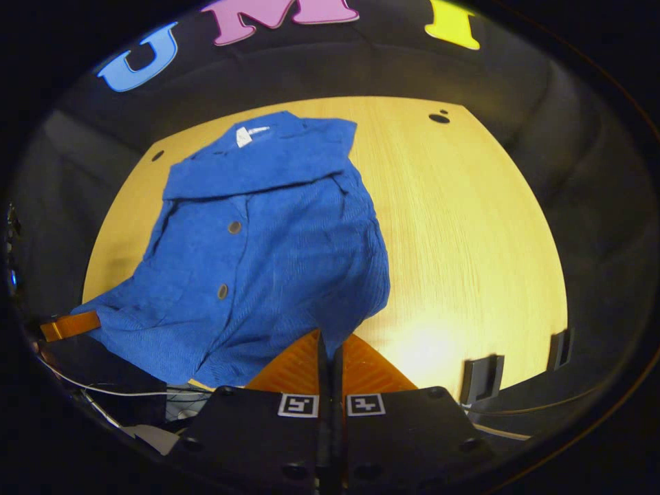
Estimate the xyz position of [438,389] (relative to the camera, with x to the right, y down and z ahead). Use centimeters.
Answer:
(4.4, 6.5, 6.3)

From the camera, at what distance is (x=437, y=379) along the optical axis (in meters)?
0.19

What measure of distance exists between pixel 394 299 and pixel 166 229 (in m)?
0.39

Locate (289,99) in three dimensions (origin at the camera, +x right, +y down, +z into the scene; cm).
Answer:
(-11.6, -49.7, 50.4)

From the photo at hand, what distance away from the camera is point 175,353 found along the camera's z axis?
7.38 inches

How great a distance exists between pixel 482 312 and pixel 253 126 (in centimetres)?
60.8

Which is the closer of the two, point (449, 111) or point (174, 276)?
point (174, 276)

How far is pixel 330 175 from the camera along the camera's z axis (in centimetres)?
31.9

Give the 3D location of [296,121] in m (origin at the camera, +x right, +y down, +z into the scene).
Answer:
(-0.074, -0.323, 0.419)

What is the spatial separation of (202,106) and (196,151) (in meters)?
0.23

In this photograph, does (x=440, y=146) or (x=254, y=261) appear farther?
(x=440, y=146)

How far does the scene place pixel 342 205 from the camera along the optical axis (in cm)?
29.7

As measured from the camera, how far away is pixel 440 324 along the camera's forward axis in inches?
8.58

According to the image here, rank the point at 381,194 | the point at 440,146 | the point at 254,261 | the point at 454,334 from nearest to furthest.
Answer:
the point at 454,334 → the point at 254,261 → the point at 381,194 → the point at 440,146

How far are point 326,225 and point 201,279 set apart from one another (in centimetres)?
19.4

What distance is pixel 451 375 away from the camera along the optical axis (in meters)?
0.19

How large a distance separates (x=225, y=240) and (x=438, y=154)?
404mm

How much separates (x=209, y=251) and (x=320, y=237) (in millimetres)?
166

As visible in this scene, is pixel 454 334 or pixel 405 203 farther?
pixel 405 203

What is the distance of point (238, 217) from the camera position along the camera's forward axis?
0.31m

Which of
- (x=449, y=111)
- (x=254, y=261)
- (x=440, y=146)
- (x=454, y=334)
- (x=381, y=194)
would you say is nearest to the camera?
(x=454, y=334)

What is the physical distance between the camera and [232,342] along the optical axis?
0.697 ft

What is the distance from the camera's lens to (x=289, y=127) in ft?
1.37
